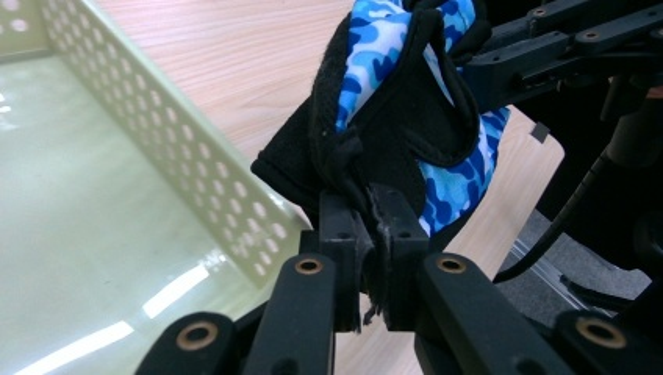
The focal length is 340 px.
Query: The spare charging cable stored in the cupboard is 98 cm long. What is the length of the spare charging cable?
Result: 98 cm
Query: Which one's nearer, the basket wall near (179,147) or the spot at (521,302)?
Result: the basket wall near (179,147)
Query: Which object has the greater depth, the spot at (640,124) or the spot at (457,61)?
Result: the spot at (640,124)
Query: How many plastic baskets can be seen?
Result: One basket
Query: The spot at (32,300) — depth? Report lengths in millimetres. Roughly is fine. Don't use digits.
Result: one hundred seventy-four millimetres
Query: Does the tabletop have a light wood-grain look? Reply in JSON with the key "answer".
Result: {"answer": "yes"}
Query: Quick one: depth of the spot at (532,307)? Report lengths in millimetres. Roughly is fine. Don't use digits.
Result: one thousand two hundred three millimetres
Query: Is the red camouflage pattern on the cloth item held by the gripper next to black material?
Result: The camouflage pattern is blue rather than red, and it is next to black material.
